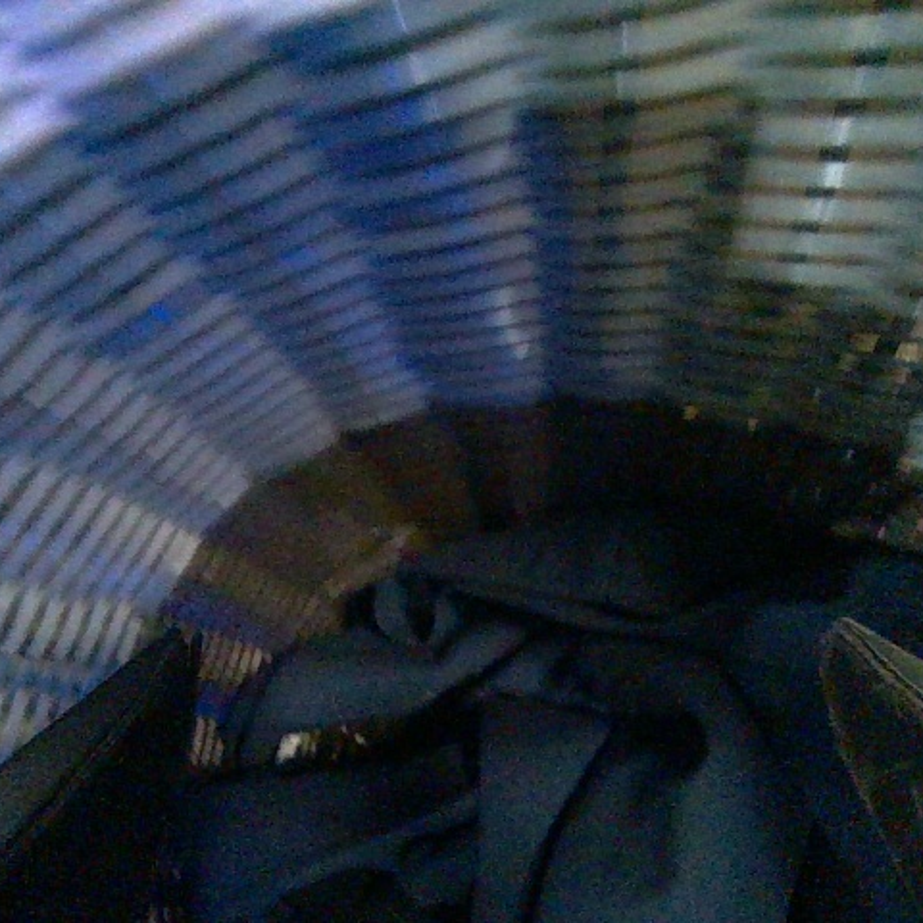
To center the clothes seen at (541, 772) on the tool axis, the gripper moves 28 mm right and 133 mm down.
The fingertips would draw even with the clothes seen at (541, 772) after a forward move of 85 mm.
To grasp the woven basket seen at (197, 289), the jaws have to slide left.
Only counting the approach direction, the woven basket seen at (197, 289) is forward of the fingertip plane by 102 mm.
In the wrist camera image, the vertical offset of the woven basket seen at (197, 289) from the gripper's pointing line is 16 mm up.
